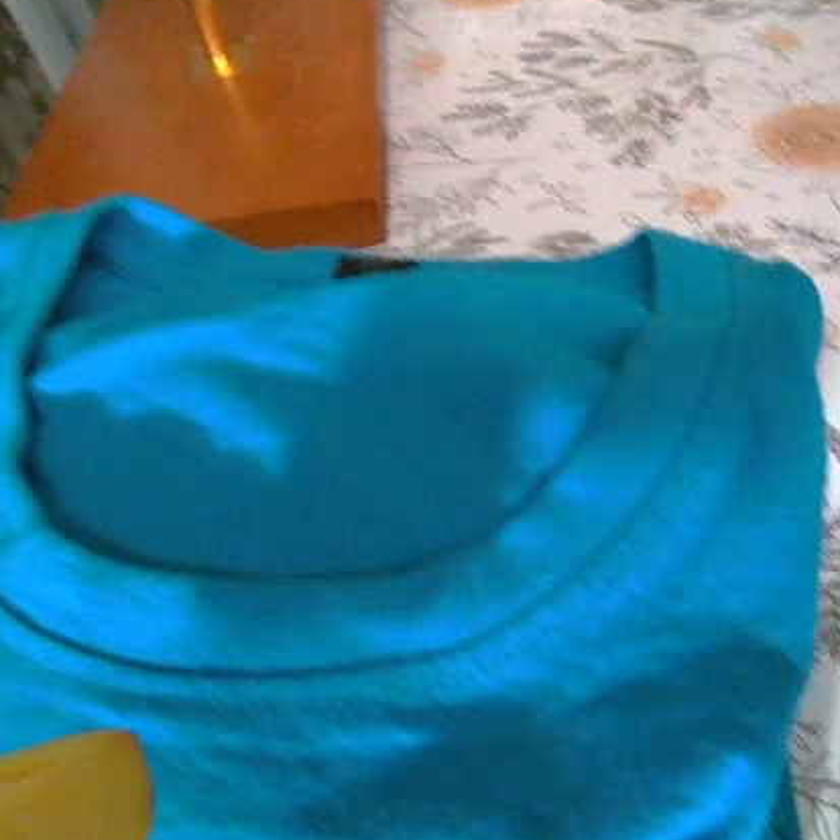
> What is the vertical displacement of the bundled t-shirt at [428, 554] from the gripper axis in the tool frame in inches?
0.1 in up.
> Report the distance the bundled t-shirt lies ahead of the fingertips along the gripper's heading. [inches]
1.7 in.
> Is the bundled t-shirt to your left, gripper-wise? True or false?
True.
